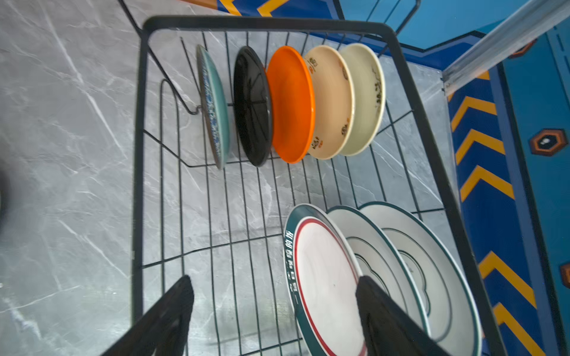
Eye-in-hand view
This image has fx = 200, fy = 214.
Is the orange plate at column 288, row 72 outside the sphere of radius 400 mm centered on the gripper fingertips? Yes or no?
No.

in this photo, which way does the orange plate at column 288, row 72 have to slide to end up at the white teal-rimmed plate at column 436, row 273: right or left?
Right.

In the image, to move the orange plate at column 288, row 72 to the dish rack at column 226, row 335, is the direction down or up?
Down.

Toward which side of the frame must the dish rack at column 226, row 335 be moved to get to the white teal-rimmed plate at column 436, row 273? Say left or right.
Right.

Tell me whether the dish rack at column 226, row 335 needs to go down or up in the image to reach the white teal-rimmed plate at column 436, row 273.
Up.

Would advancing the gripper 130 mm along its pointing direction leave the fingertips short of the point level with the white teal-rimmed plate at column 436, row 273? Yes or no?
No.

